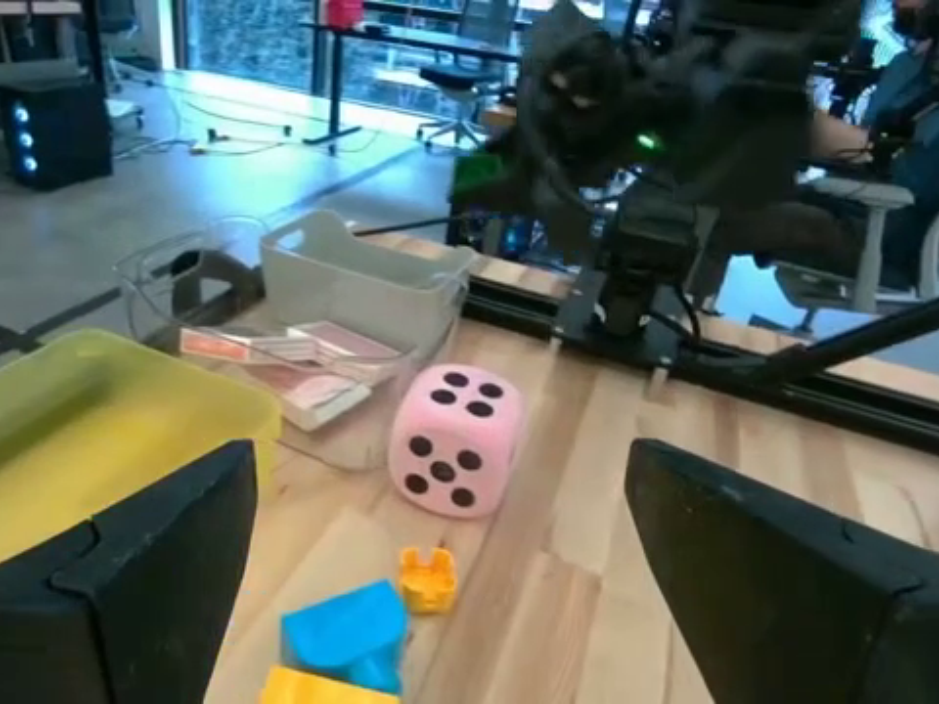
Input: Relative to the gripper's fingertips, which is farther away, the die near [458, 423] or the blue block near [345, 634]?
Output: The die
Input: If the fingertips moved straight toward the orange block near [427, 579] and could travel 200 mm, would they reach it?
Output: No
